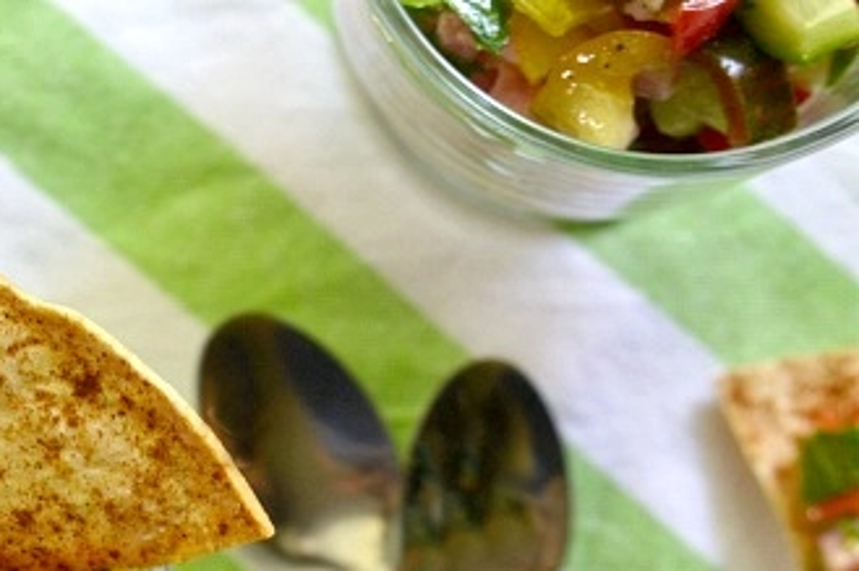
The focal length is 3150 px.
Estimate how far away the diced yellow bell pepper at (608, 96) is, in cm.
53.4
